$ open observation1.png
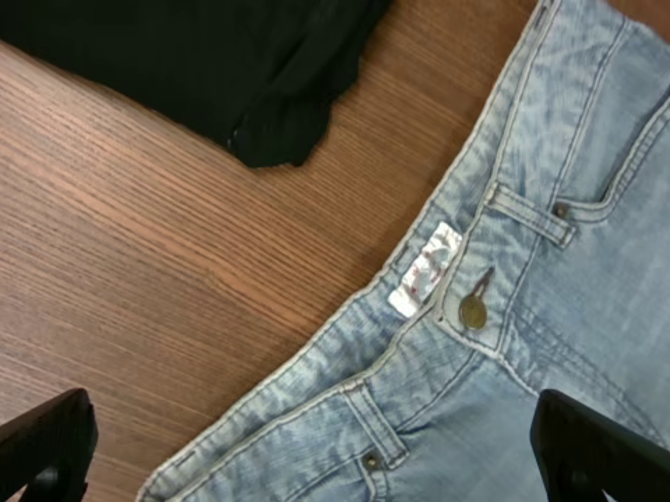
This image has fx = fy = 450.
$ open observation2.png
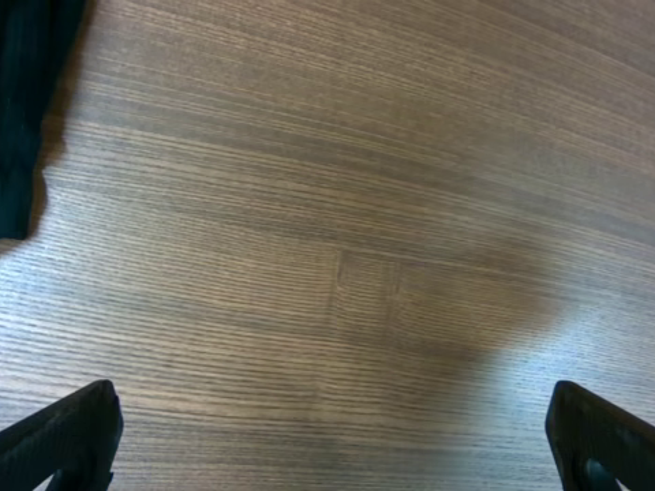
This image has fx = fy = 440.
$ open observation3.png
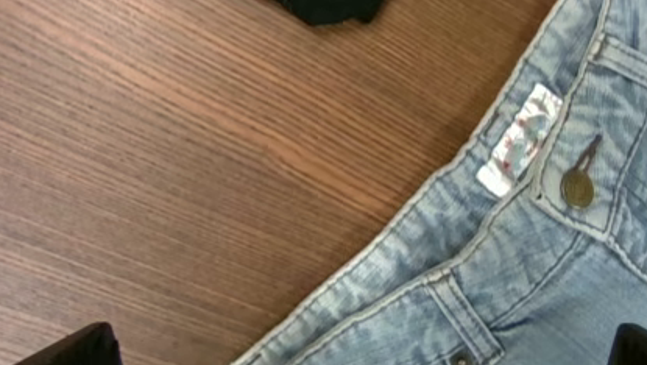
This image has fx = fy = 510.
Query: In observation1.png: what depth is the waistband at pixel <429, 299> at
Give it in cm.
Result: ~23.8 cm
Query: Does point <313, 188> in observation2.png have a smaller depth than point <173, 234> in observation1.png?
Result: No
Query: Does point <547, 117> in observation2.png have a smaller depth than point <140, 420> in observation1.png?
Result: No
